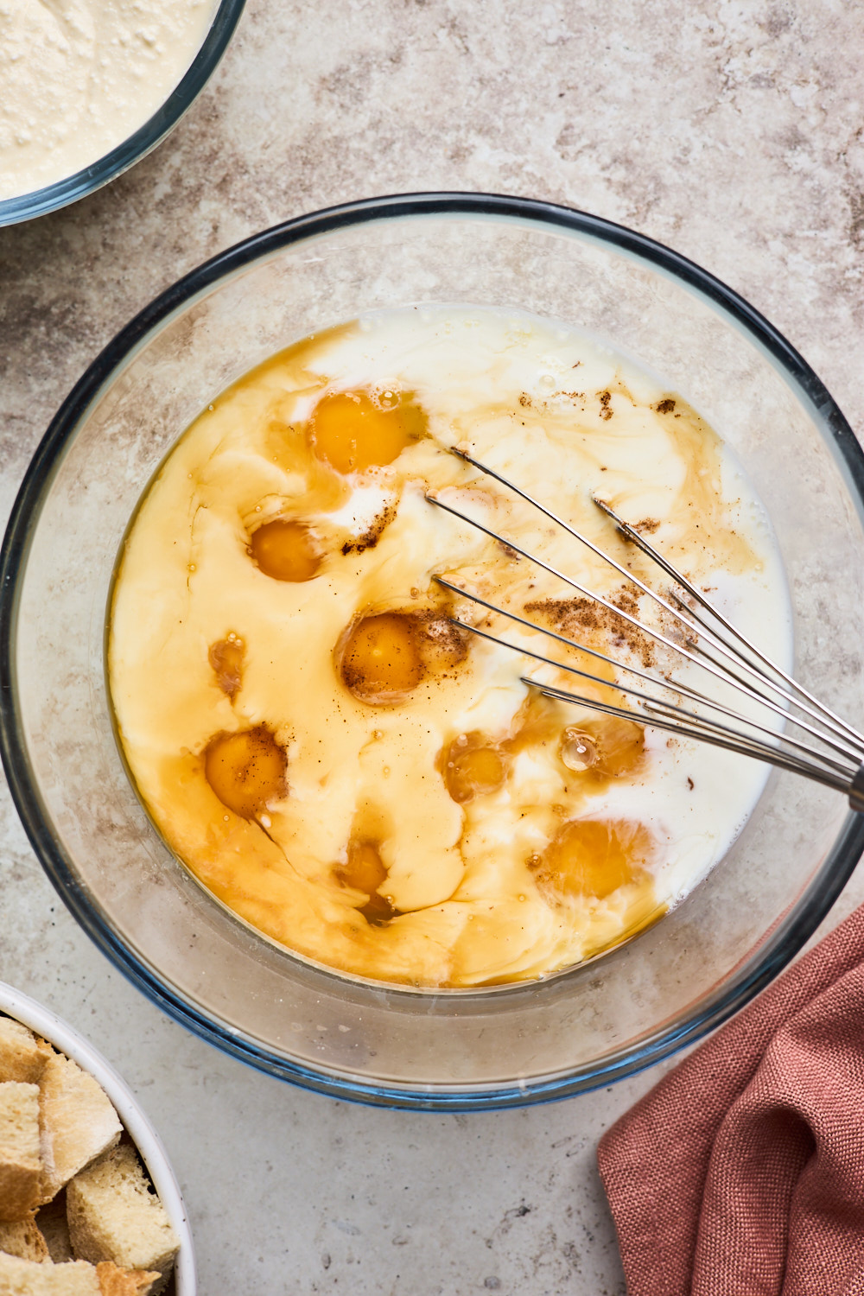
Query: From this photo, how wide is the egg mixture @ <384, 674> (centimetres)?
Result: 20.6
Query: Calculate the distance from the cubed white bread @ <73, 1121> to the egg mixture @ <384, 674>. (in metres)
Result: 0.158
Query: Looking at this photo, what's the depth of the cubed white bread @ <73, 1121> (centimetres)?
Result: 36.9
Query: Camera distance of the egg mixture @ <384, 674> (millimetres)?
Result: 384
